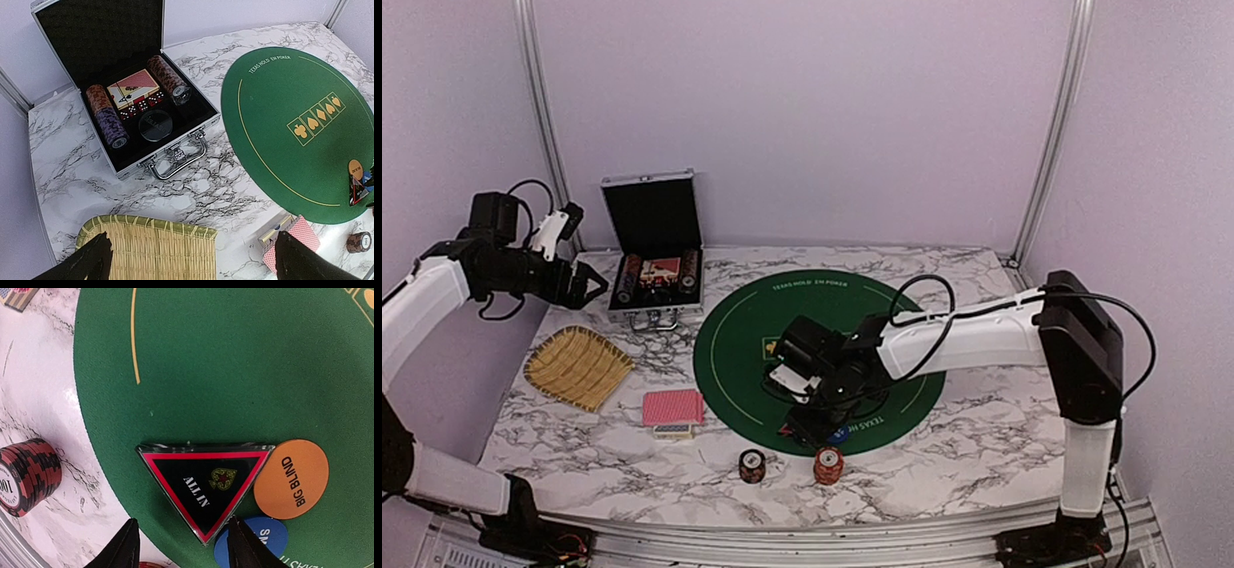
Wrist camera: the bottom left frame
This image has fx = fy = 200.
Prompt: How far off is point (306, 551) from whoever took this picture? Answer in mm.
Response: Point (306, 551) appears at a camera distance of 107 millimeters.

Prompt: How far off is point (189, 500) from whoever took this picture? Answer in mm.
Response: Point (189, 500) appears at a camera distance of 97 millimeters.

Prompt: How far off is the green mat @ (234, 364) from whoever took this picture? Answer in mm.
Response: The green mat @ (234, 364) appears at a camera distance of 96 millimeters.

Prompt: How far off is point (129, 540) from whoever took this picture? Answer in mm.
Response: Point (129, 540) appears at a camera distance of 74 millimeters.

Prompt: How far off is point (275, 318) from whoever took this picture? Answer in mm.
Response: Point (275, 318) appears at a camera distance of 91 millimeters.

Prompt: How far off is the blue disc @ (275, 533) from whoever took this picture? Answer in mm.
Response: The blue disc @ (275, 533) appears at a camera distance of 103 millimeters.

